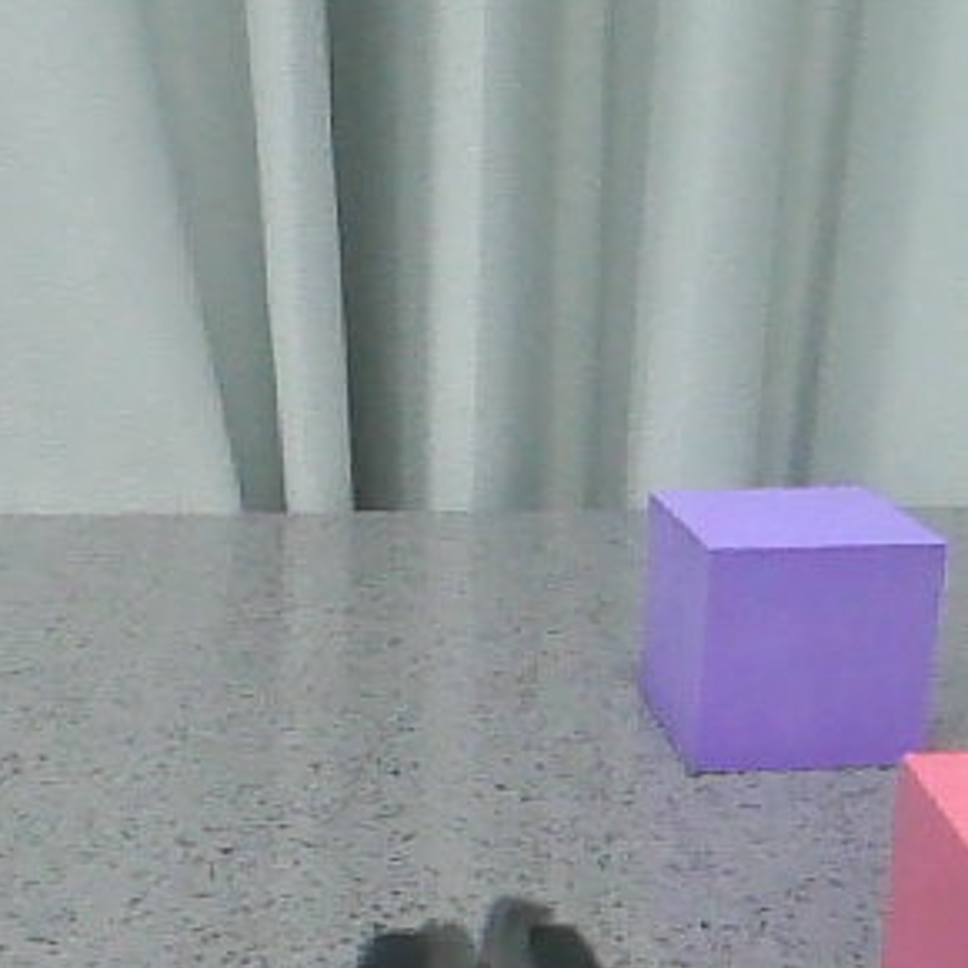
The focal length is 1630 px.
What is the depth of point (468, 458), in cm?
66.5
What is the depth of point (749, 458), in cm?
68.6
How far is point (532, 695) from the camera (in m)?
0.46
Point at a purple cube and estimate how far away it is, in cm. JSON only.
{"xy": [789, 595], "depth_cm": 39.9}
